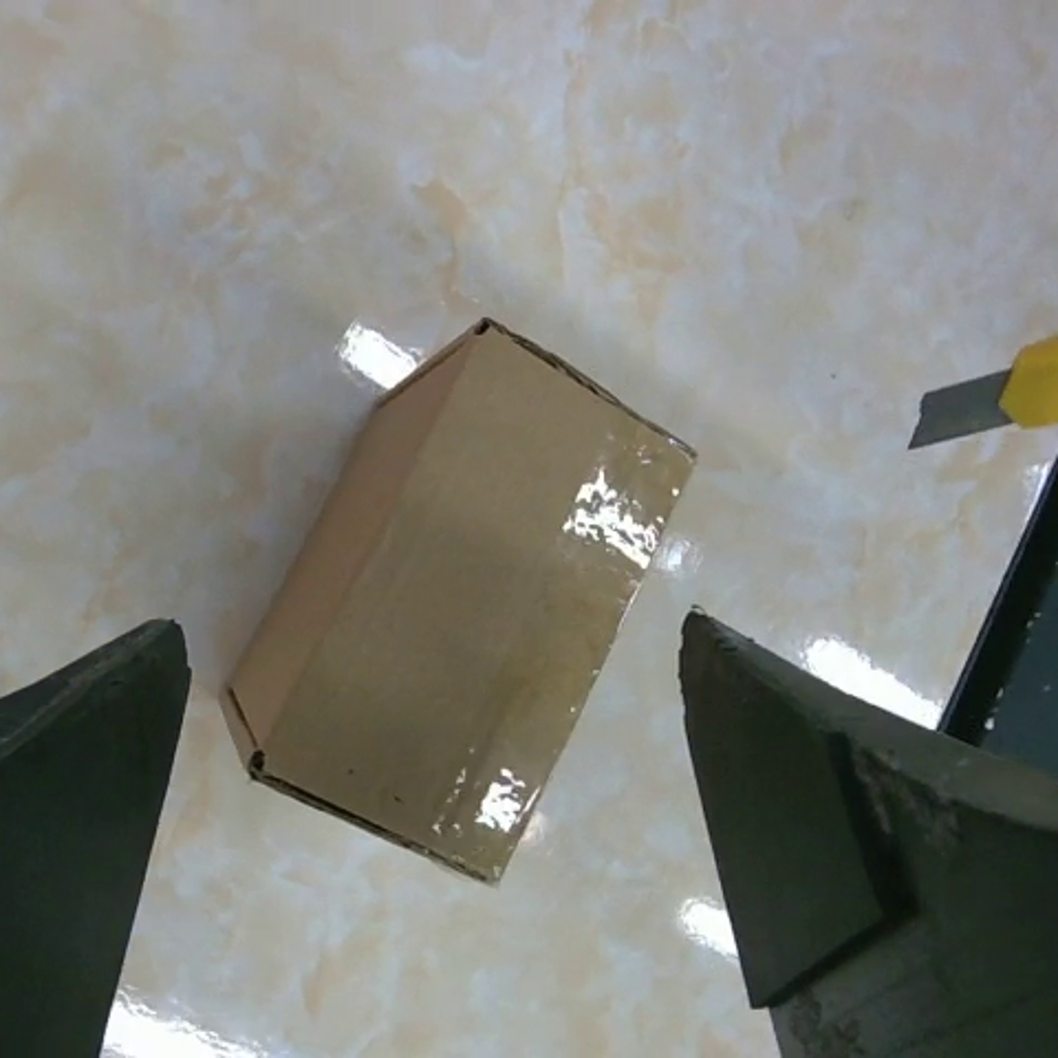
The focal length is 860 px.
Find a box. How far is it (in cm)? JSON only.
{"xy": [415, 677], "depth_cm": 18.2}
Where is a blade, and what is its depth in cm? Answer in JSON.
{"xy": [964, 408], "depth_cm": 18.7}
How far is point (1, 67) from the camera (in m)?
0.260
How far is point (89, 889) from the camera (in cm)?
10.8
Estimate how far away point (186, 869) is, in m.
0.265
